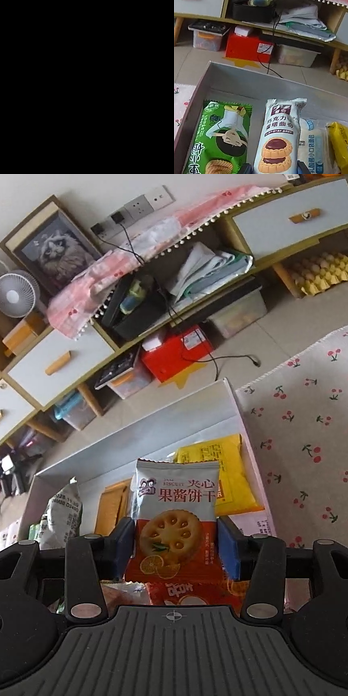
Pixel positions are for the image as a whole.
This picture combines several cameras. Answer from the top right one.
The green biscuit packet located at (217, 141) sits 173 millimetres from the camera.
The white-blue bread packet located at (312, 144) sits 230 millimetres from the camera.
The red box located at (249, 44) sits 993 millimetres from the camera.
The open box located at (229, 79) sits 280 millimetres from the camera.
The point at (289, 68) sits 1082 millimetres from the camera.
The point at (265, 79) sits 284 millimetres from the camera.
